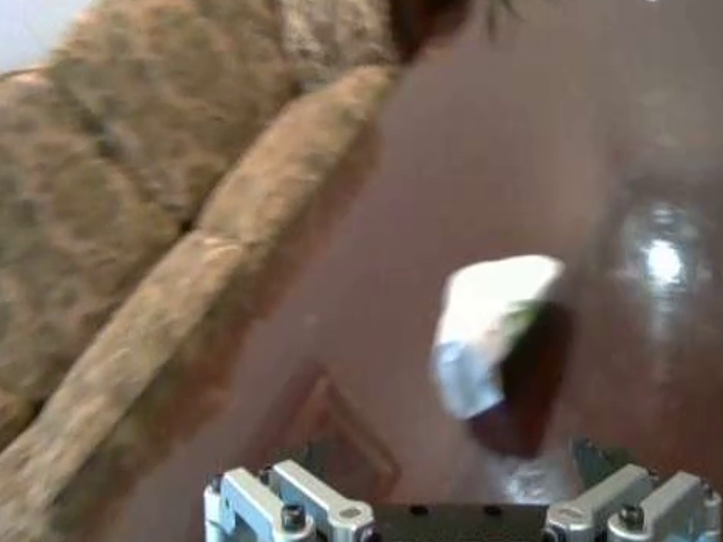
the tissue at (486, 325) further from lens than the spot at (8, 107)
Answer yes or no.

no

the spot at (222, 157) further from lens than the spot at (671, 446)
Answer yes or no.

yes

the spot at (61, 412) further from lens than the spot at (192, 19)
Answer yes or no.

no

